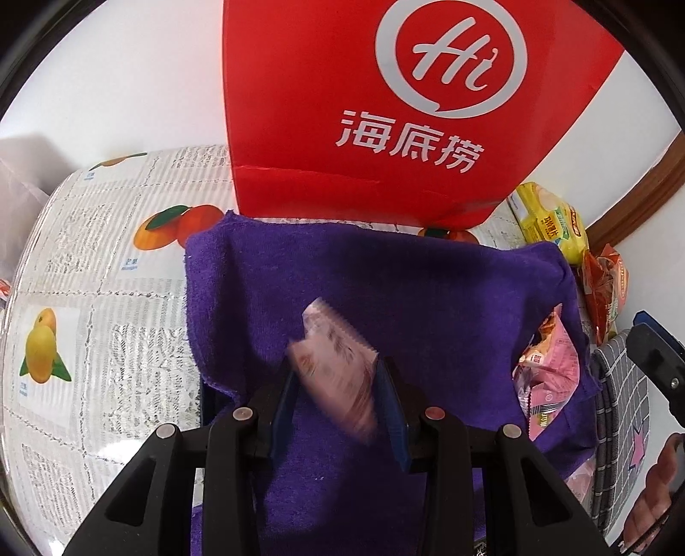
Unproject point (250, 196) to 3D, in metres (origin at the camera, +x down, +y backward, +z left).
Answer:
(-0.074, -0.176, 0.064)

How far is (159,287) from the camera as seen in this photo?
0.156m

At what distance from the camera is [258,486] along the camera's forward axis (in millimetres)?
116

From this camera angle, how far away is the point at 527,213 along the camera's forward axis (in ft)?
0.854

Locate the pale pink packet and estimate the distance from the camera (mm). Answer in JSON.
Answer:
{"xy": [338, 372], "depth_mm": 139}

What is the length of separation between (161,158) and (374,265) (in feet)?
0.819

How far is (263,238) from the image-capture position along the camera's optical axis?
15.0 cm

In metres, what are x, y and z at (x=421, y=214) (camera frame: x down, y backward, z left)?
(-0.069, -0.205, -0.069)

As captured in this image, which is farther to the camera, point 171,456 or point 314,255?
point 314,255

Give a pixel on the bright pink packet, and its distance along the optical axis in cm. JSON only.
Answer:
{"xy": [548, 372], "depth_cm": 14.3}

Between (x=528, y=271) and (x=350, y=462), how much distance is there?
222mm

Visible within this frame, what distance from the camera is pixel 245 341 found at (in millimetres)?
143

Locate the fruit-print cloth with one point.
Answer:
[86, 273]

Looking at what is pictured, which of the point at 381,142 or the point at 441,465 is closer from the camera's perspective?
the point at 441,465

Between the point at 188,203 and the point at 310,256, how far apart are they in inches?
5.11

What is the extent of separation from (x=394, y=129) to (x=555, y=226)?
248 mm

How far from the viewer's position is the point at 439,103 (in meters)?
0.107

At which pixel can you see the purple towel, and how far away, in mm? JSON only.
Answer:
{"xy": [385, 273], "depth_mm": 177}

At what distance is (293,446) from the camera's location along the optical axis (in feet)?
0.434

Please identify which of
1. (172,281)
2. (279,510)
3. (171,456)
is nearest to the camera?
(171,456)

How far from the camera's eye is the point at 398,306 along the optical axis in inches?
7.08
